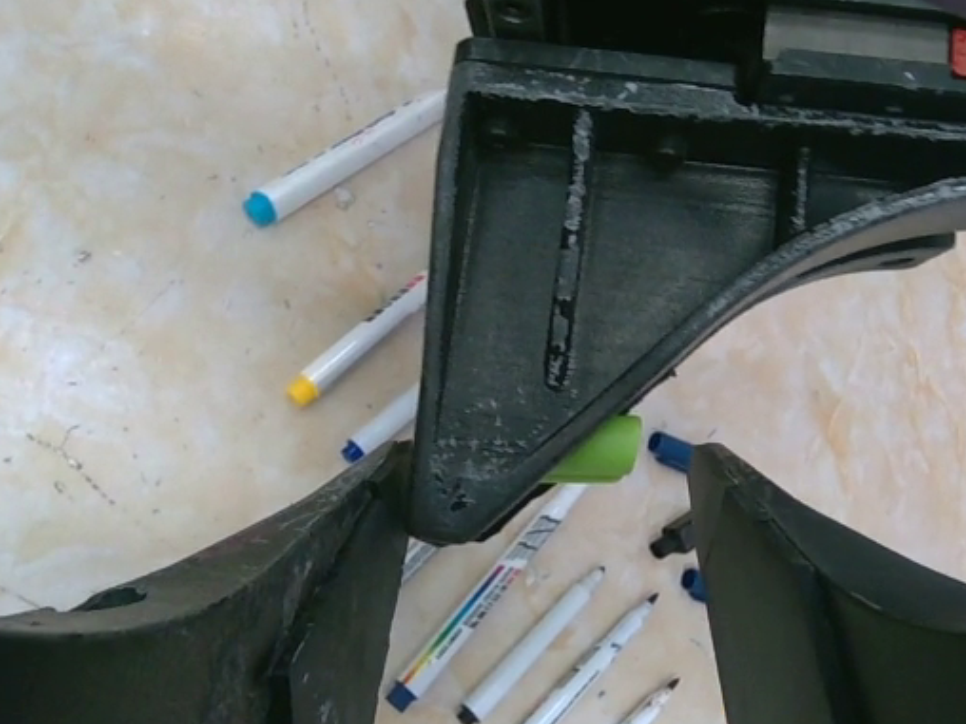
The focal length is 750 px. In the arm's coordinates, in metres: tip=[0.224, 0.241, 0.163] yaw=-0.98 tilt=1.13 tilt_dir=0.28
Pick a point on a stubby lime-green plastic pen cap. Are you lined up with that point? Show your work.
Stubby lime-green plastic pen cap: pixel (607, 455)
Where the gripper would land if lowered straight down: (553, 456)
Offset right in the picture: about 0.004 m
Offset up in the picture: about 0.000 m
Picture right, in the arm's axes = (cos(yaw), sin(yaw)) = (cos(-0.98), sin(-0.98)) = (0.557, -0.830)
Picture up, in the arm's axes = (-sin(yaw), cos(yaw)) = (0.830, 0.557)
Move = offset right * picture right + offset up * picture up = 0.004 * (0.557, -0.830) + 0.000 * (0.830, 0.557) = (0.002, -0.003) m
Goal = tip + move = (0.224, 0.241) + (0.002, -0.003) = (0.226, 0.238) m
Distance to move = sqrt(0.002^2 + (-0.003)^2) = 0.004 m
Lined up (within 0.02 m)? 0.004 < 0.02, so yes
